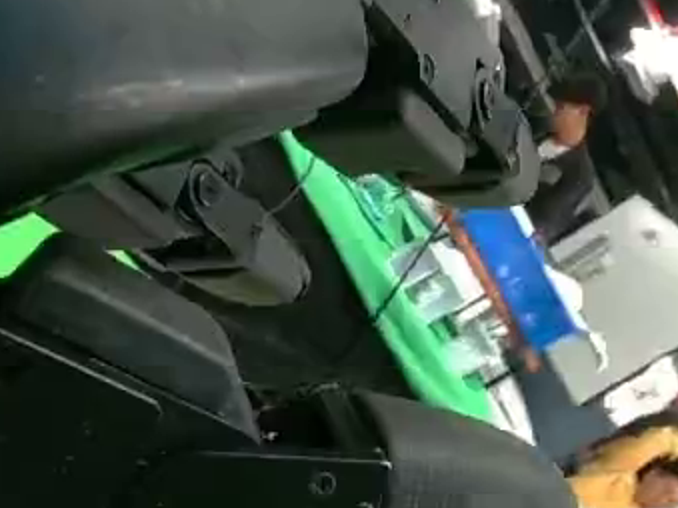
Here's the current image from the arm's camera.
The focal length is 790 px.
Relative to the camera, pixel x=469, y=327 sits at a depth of 107.5 cm.
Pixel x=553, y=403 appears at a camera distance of 177.9 cm.
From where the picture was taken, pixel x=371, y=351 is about 97.6 cm away.
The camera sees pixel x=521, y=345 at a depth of 108.7 cm.
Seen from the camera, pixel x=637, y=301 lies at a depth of 142.3 cm.
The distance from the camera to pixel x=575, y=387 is 133.1 cm.
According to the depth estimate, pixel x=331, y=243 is 92.6 cm from the camera.
